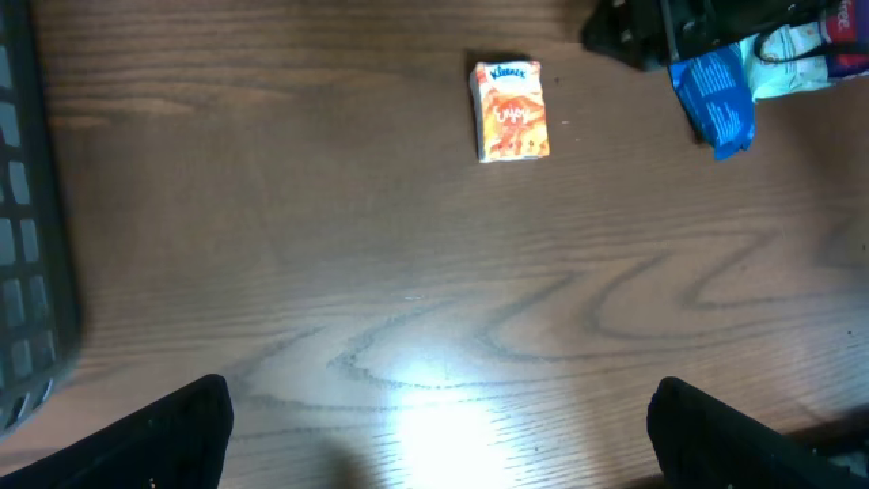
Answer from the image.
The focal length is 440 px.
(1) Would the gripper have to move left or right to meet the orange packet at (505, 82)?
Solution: right
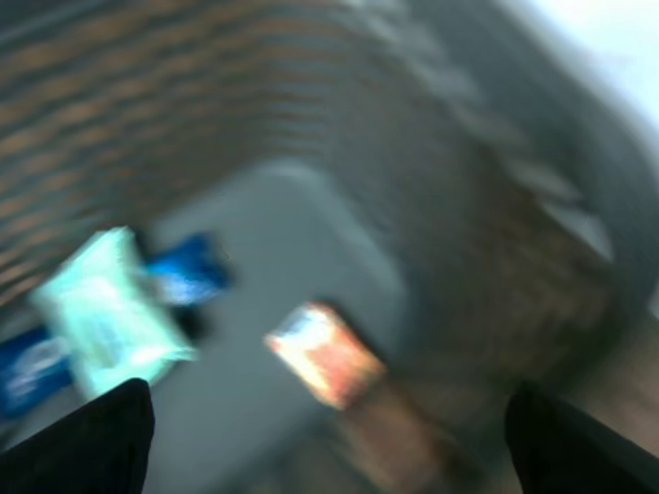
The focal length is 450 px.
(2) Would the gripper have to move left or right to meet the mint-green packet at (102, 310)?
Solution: left
